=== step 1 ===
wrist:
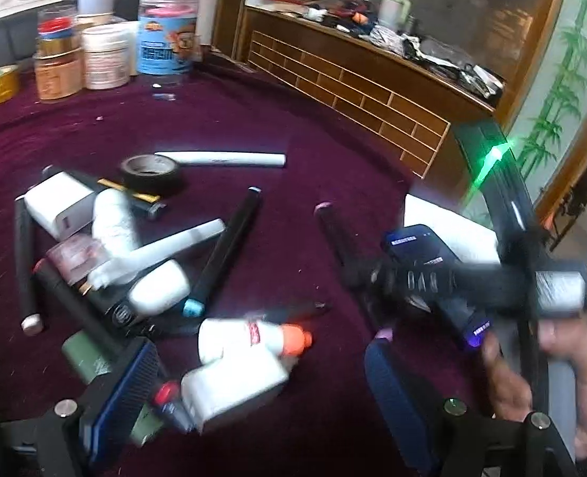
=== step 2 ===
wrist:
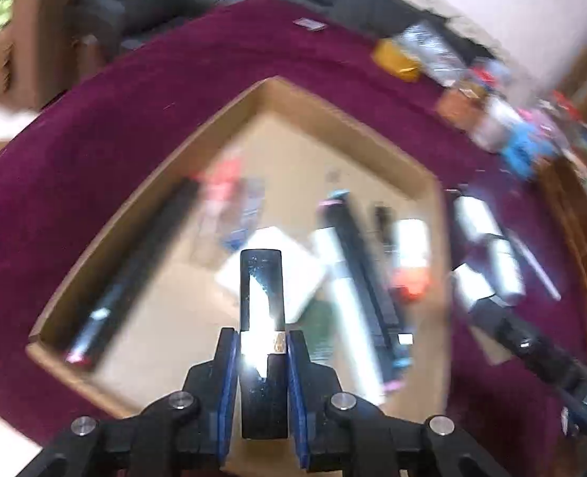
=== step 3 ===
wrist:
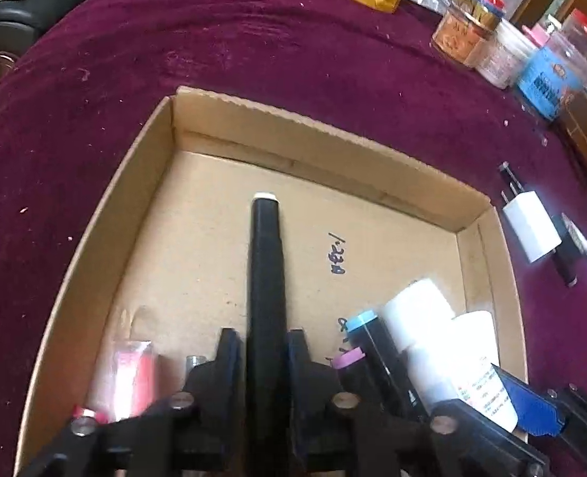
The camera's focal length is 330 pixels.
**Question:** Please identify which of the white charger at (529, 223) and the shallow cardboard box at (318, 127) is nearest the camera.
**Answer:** Should be the shallow cardboard box.

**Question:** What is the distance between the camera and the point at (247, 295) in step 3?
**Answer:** About 14.0 cm.

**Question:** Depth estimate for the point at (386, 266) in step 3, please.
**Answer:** Roughly 17.3 cm from the viewpoint.

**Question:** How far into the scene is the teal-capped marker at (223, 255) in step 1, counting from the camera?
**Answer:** Depth: 23.7 cm.

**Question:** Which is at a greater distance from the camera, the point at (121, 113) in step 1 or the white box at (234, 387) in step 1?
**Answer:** Farther: the point at (121, 113) in step 1

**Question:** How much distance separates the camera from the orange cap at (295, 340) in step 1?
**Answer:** Close to 19.5 cm.

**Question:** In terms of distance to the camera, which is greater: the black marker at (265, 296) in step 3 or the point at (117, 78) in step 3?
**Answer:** The point at (117, 78) in step 3 is the more distant one.

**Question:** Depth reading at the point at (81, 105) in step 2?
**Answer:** Looks like 21.5 cm.

